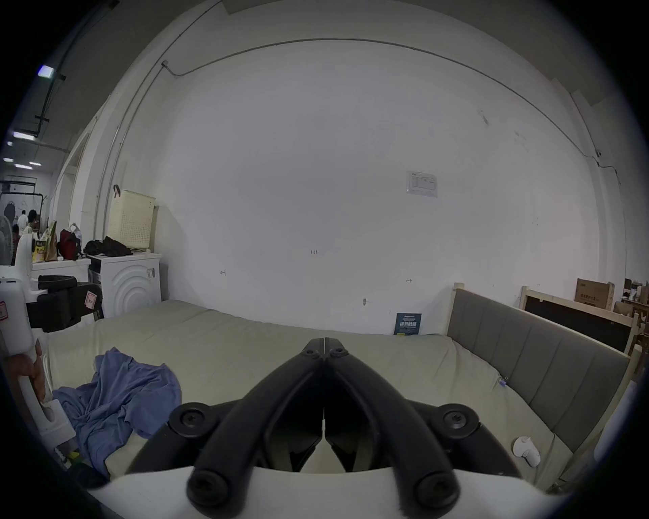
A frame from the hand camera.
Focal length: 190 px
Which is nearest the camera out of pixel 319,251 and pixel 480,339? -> pixel 480,339
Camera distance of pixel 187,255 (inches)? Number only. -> 50.1
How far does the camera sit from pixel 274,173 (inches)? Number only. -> 46.2
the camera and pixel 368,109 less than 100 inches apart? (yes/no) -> yes
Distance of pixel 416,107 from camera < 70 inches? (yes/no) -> yes
